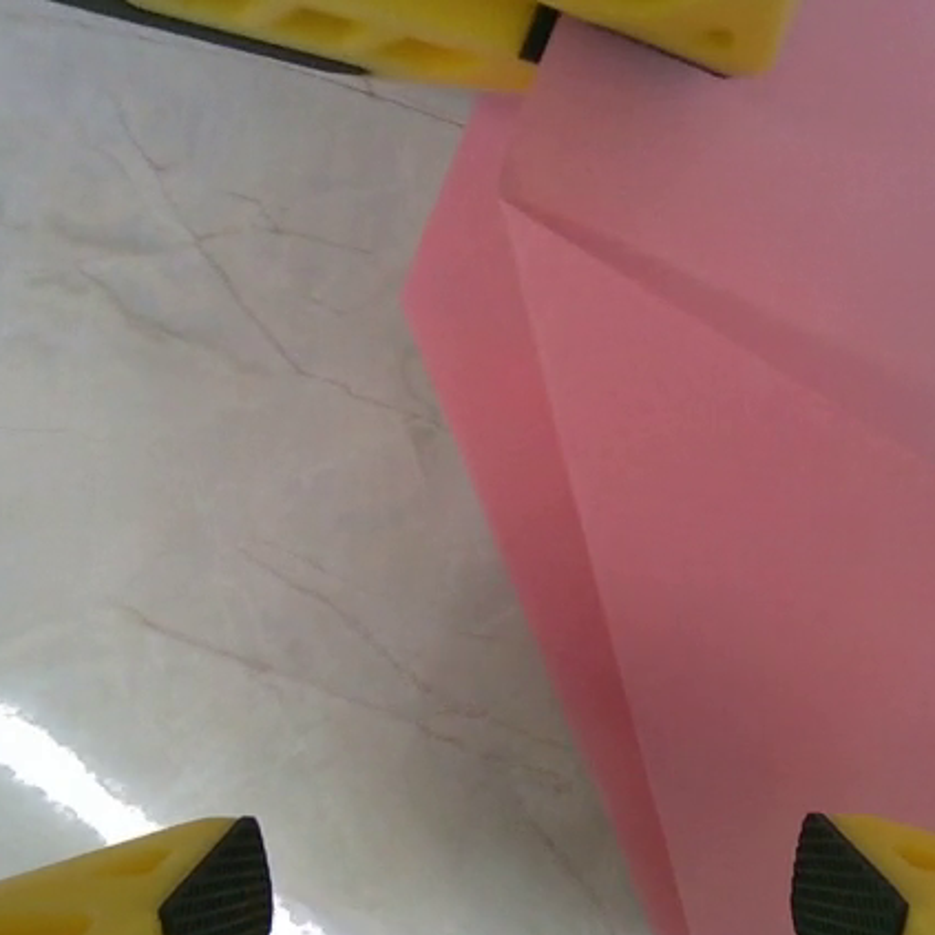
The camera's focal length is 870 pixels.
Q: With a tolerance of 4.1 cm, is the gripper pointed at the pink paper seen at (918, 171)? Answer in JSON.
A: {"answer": false}
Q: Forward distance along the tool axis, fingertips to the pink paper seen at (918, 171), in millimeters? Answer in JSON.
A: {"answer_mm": 88}
